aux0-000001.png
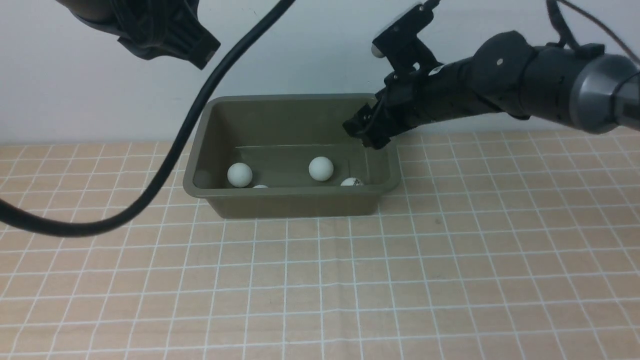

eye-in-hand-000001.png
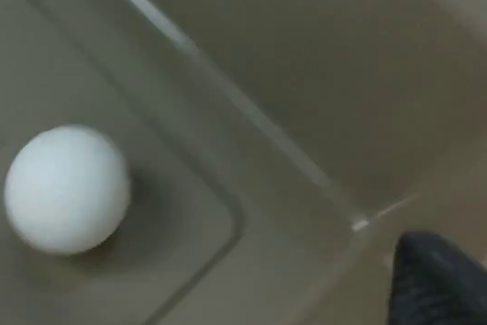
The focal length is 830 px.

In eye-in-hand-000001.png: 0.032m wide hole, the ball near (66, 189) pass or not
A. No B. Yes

A

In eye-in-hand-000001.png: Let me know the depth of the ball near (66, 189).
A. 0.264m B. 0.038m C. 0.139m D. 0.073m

A

